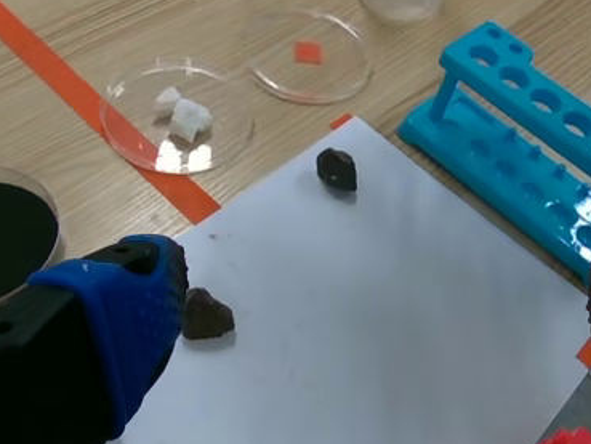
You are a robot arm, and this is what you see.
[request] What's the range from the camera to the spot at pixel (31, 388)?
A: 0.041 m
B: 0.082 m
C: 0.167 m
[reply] B
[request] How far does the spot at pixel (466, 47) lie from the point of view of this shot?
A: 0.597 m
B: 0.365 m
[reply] B
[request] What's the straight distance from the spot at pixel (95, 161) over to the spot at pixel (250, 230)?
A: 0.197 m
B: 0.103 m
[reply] B
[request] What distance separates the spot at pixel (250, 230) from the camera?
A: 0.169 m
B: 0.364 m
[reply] B
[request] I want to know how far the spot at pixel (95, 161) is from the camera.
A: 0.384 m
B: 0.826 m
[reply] A
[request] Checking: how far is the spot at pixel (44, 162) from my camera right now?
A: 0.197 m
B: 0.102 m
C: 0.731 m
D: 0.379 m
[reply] D
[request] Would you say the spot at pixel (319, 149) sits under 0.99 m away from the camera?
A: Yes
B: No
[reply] A
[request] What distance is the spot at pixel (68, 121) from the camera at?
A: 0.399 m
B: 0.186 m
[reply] A
